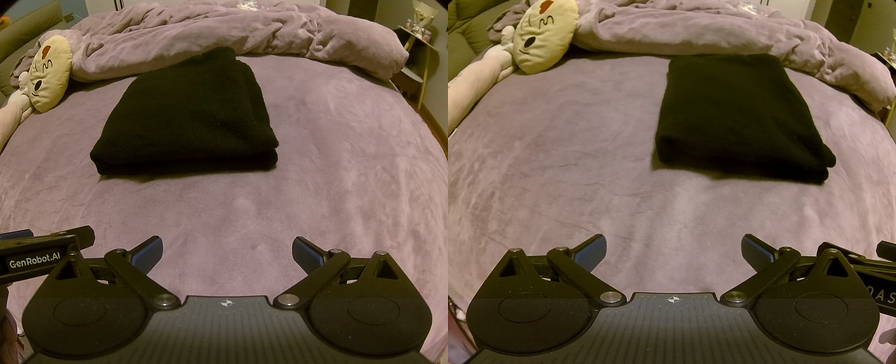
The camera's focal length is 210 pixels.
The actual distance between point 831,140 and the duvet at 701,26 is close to 17.4 inches.
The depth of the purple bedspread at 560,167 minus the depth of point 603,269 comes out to 2.9 inches.
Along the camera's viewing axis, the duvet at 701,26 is 18.3 inches out.
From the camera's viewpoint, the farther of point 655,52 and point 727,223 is point 655,52.
